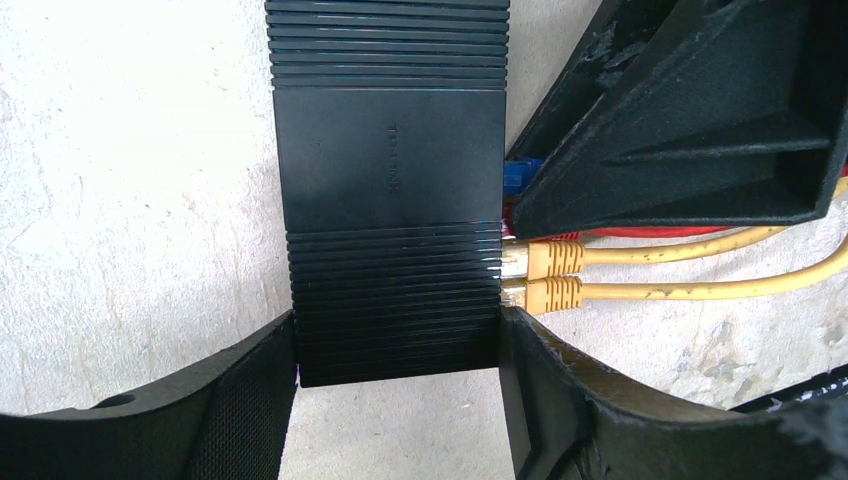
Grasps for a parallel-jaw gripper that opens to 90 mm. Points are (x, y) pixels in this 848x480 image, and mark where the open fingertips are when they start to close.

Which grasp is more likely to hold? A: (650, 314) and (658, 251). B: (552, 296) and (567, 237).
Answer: A

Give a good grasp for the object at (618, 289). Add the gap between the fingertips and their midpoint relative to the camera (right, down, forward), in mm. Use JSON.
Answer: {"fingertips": [[667, 312], [679, 251]], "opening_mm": 29, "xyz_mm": [106, 17, 187]}

